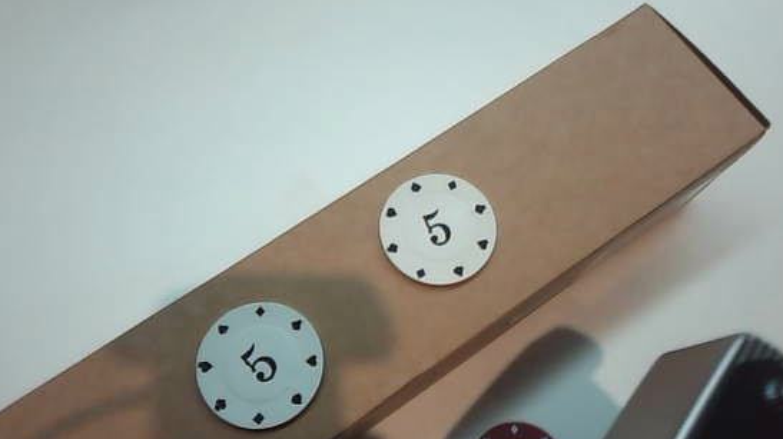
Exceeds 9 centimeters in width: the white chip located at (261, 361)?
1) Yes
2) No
2)
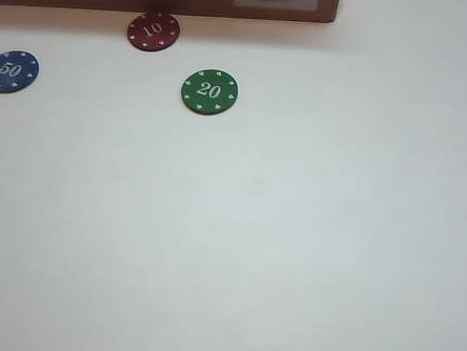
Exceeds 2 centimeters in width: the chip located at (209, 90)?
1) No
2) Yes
2)
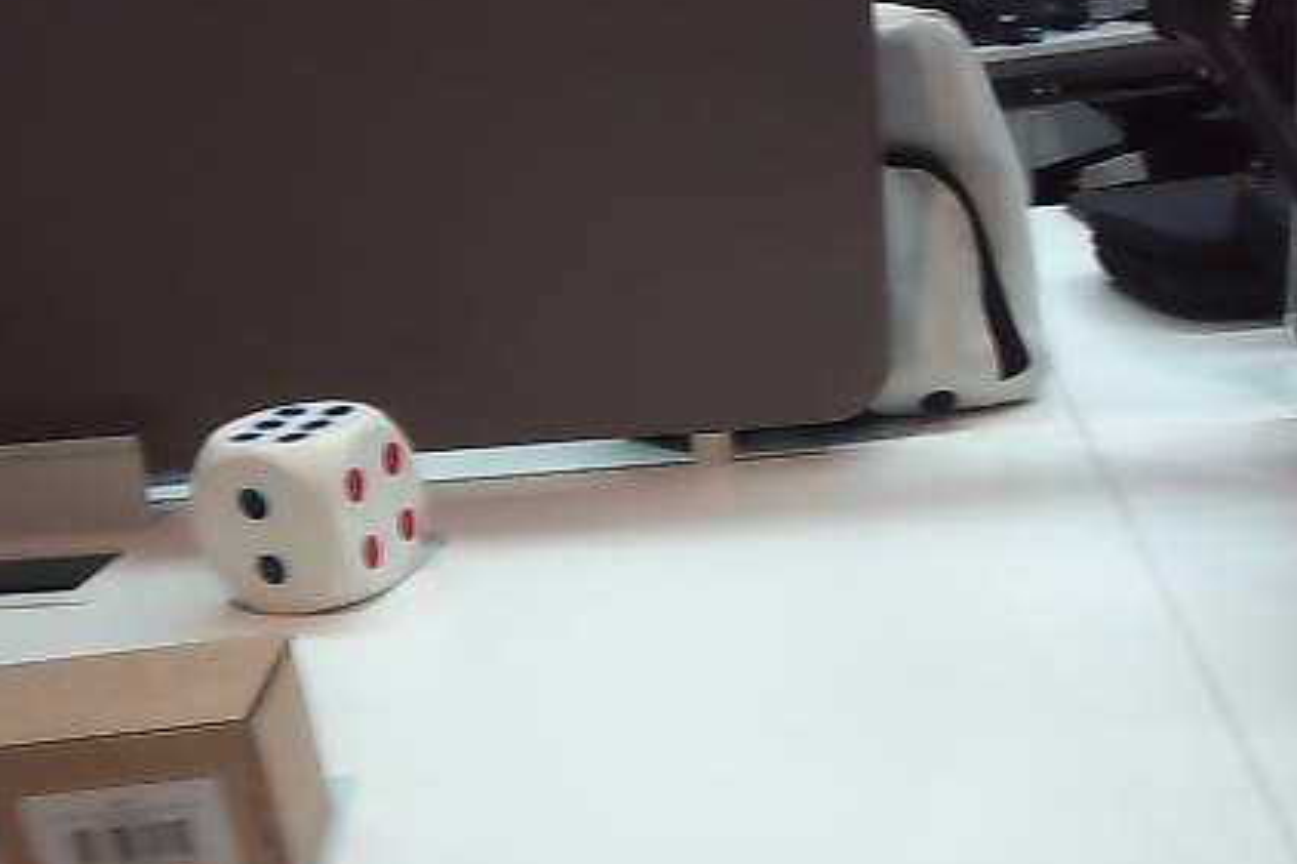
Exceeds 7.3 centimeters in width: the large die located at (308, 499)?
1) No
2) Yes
2)
